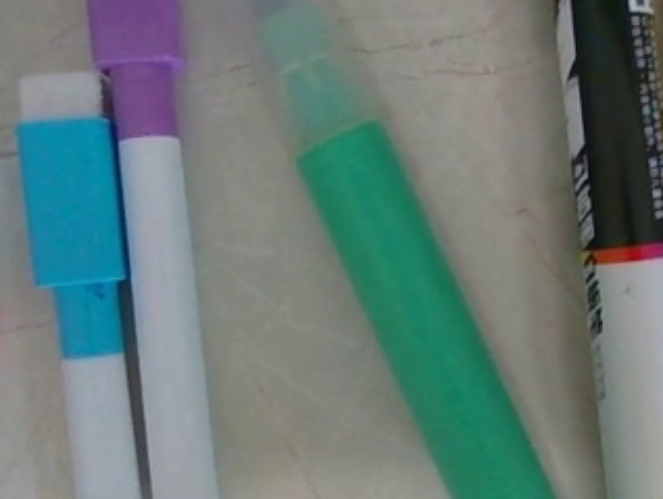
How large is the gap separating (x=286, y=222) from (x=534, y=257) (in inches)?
1.63

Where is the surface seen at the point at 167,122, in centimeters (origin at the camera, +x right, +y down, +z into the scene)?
(-2.4, -1.9, 12.8)

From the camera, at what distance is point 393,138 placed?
13.4 cm

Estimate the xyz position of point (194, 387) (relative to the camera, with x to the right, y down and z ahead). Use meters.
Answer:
(-0.021, 0.021, 0.129)

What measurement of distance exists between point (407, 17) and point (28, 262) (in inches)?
2.82

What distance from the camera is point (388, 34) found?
0.442 feet

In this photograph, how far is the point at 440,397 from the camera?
12.2 centimetres

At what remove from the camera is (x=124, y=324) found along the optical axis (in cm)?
13.1

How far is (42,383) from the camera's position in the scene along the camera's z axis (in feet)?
0.437

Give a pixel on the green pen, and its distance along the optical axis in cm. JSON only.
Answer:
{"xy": [440, 391], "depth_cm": 12.2}

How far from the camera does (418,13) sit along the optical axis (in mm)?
135

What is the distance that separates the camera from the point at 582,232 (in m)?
0.125

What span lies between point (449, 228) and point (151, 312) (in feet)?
0.160

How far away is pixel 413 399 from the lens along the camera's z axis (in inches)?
4.90
